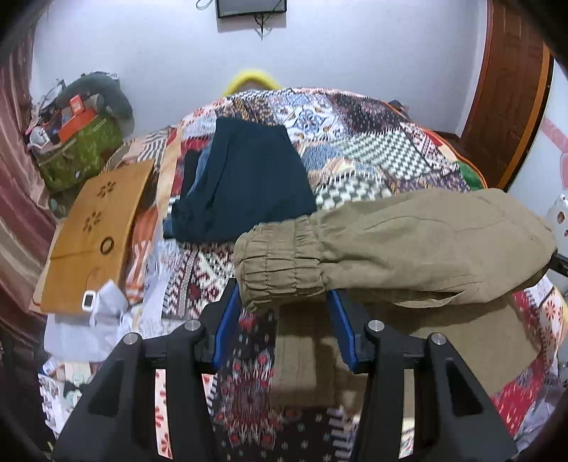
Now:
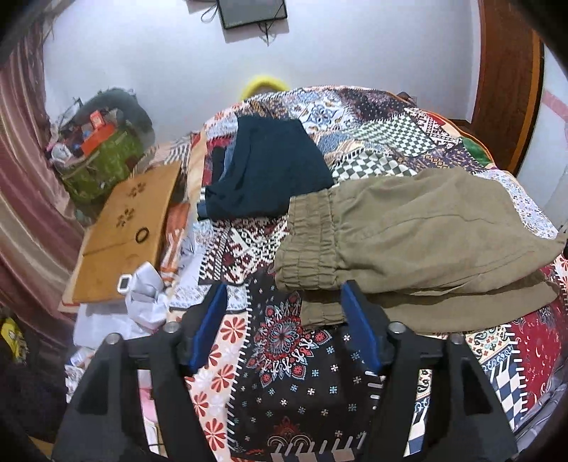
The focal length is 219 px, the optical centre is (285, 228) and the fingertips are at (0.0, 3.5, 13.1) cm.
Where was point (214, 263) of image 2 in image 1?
[179, 295]
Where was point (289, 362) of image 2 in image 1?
[257, 429]
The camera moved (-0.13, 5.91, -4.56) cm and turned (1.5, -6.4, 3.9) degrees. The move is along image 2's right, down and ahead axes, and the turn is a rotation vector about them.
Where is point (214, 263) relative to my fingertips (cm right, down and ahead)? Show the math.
In image 1: (179, 295)
Lens distortion: too large to triangulate
Depth by eye ≈ 34.4 cm
Right of the camera ≈ -11.6 cm
Down from the camera ≈ 5.7 cm
From the fingertips = (right, down, depth) - fingertips = (-11.6, 5.7, 34.4) - (0.0, 3.5, 13.1) = (-11.6, 2.2, 21.3) cm
Is that point where the fingertips would close? no
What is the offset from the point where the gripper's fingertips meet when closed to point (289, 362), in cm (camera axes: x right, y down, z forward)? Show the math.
In image 1: (257, 429)
Lens distortion: too large to triangulate
Depth by eye ≈ 17.1 cm
Right of the camera ≈ 0.4 cm
Down from the camera ≈ 12.1 cm
From the fingertips = (right, down, depth) - fingertips = (0.4, 12.1, 17.1) - (0.0, 3.5, 13.1) = (0.4, 8.6, 4.0) cm
Is that point where the fingertips would close? no
